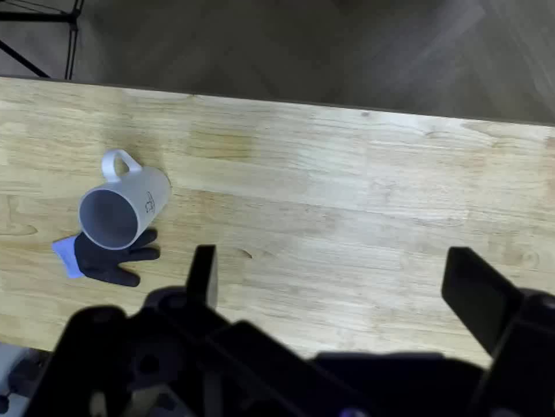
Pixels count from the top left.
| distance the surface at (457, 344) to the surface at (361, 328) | 14.5 cm. |
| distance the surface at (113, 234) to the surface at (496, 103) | 104.8 cm. |
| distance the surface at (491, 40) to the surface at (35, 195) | 110.5 cm. |
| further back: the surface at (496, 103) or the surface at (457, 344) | The surface at (496, 103). |
